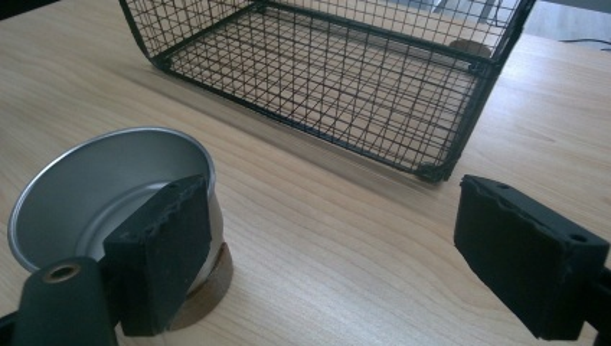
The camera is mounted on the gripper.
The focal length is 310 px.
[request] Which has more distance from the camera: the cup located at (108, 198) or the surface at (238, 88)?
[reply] the surface at (238, 88)
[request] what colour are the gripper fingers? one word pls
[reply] Black
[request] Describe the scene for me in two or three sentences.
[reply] A round metal cup sits on a brown round base on a light wood-grain table, at the left of the view. A dark wire mesh basket stands further back on the table. Two dark gripper fingers reach in from the left and right edges.
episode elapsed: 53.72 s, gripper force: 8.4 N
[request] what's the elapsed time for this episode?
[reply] 53.72 s
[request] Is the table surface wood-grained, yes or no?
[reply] Yes, the table surface has a wood-grain look.
